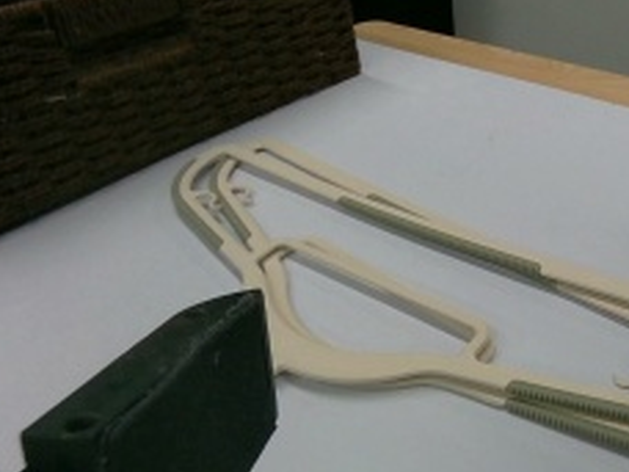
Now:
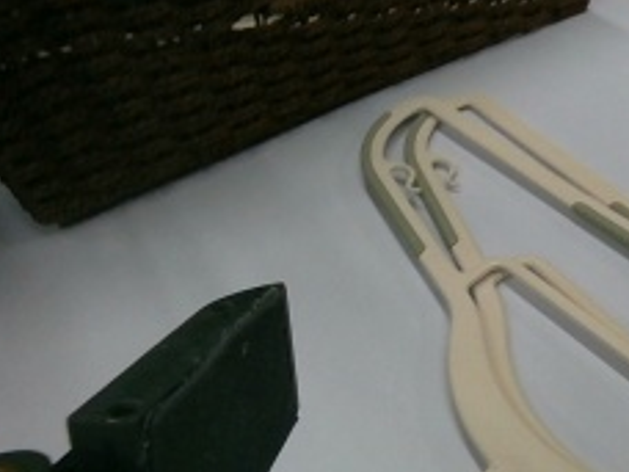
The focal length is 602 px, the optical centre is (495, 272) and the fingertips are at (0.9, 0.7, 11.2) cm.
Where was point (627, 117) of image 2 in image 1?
[386, 140]
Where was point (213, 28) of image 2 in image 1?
[28, 101]
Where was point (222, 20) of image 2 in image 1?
[35, 95]
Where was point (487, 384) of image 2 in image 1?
[270, 316]
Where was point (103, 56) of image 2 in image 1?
out of view
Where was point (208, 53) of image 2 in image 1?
[25, 122]
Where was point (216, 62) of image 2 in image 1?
[33, 128]
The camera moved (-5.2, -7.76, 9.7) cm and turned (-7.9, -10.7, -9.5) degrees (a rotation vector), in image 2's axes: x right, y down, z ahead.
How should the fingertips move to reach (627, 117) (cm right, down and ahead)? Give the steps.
Same point in image 1: (386, 140)
Lens distortion: small
Without the rotation = (386, 140) rotated by (7.9, 10.7, 9.5) degrees = (528, 45)
Disparity in x = 528 - 627 = -99 px
Pixels from centre = 528 - 495 = 33 px
Depth = (focal length · move right - pixels from centre · move ahead) / disparity = (602 · (-5.2) - 33 · 9.7) / (-99) = (-3130.4 - 320.1) / (-99) = -3450.5 / (-99) = 34.9 cm
Right of the camera = (x - centre x) · depth / focal length = (627 - 495) · 34.9 / 602 = 7.7 cm
Down from the camera = (y - centre y) · depth / focal length = (117 - 272) · 34.9 / 602 = -9.0 cm
Offset = (right, down, depth) - fingertips = (7.7, -9.0, 34.9) - (0.9, 0.7, 11.2) = (6.8, -9.7, 23.7) cm
If I closed now, would that point be between the fingertips? no
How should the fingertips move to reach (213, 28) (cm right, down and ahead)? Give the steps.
Same point in image 1: (28, 101)
Lens distortion: small
Without the rotation = (28, 101) rotated by (7.9, 10.7, 9.5) degrees = (205, -31)
Disparity in y = -31 - 28 = -59 px
Pixels from centre = -31 - 272 = -303 px
Depth = (focal length · move down - pixels from centre · move ahead) / disparity = (602 · (-7.76) - (-303) · 9.7) / (-59) = (-4671.52 - (-2939.1)) / (-59) = -1732.42 / (-59) = 29.4 cm
Right of the camera = (x - centre x) · depth / focal length = (213 - 495) · 29.4 / 602 = -13.8 cm
Down from the camera = (y - centre y) · depth / focal length = (28 - 272) · 29.4 / 602 = -11.9 cm
Offset = (right, down, depth) - fingertips = (-13.8, -11.9, 29.4) - (0.9, 0.7, 11.2) = (-14.7, -12.6, 18.2) cm
If I closed now, would that point be between the fingertips? no
